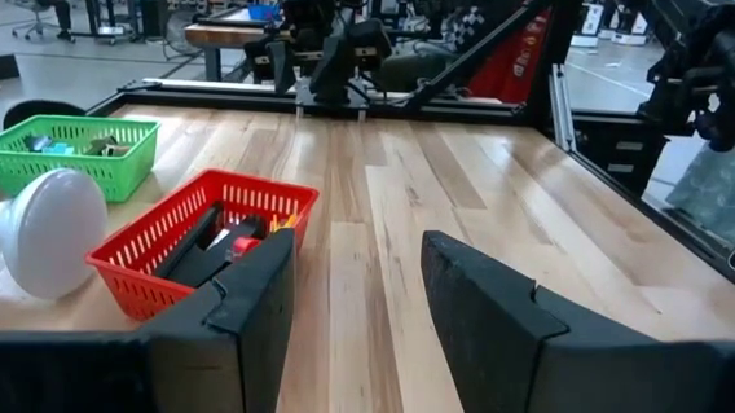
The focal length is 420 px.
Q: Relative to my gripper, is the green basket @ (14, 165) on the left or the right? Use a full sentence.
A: In the photo, the green basket @ (14, 165) is found to the left of the gripper.
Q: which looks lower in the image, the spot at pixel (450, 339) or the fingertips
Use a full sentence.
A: In the image, the spot at pixel (450, 339) appears lower than the fingertips.
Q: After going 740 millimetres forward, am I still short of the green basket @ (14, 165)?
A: no
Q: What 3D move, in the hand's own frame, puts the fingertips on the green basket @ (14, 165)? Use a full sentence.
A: In the gripper's own frame, the offset from the fingertips to the green basket @ (14, 165) is 320 millimetres to the left, 69 millimetres down and 298 millimetres forward.
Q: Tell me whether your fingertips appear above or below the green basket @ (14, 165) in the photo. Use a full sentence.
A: In the photo, the fingertips are below the green basket @ (14, 165).
